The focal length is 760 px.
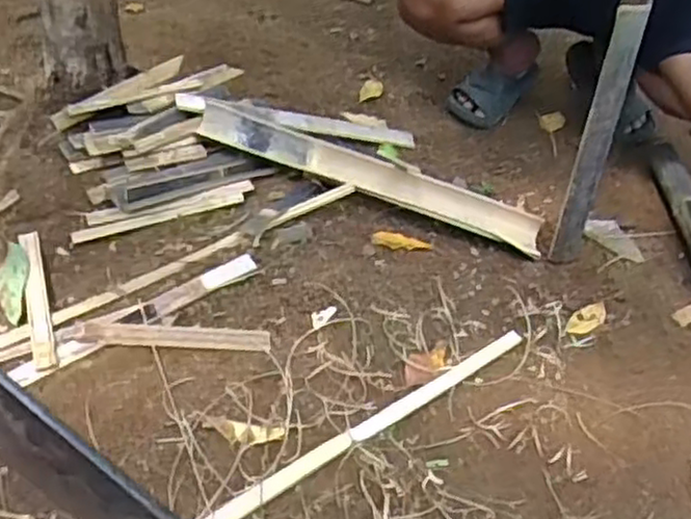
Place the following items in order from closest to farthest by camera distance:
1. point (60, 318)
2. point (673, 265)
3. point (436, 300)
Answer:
point (60, 318) → point (436, 300) → point (673, 265)

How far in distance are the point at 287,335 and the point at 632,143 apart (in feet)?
3.425

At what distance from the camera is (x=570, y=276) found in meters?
1.276

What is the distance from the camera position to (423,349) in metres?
1.097

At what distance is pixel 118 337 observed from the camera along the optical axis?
0.992m

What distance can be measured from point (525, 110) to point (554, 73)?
169mm

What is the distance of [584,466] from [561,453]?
0.031m

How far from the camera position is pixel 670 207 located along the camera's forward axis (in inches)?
56.82

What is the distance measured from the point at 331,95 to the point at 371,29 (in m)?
0.485

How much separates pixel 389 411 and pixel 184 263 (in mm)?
354

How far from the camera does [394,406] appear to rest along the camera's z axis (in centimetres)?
101.1

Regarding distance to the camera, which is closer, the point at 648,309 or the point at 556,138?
the point at 648,309

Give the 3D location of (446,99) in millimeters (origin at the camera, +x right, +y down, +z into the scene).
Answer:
(226, -358, 1712)

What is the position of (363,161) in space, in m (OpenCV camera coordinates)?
(0.030, -0.164, 1.282)

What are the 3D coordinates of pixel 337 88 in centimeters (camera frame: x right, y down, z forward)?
(-1.8, -36.2, 162.4)

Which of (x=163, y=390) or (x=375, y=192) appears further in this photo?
(x=375, y=192)

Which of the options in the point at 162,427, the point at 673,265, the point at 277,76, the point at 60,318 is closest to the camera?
the point at 162,427

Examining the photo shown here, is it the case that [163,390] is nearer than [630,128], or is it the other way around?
[163,390]

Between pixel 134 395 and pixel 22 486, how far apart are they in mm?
159

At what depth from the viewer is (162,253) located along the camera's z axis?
1110 mm

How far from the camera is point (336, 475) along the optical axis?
0.925 metres

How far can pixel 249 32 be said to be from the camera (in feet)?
5.935

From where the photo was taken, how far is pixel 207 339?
1011mm
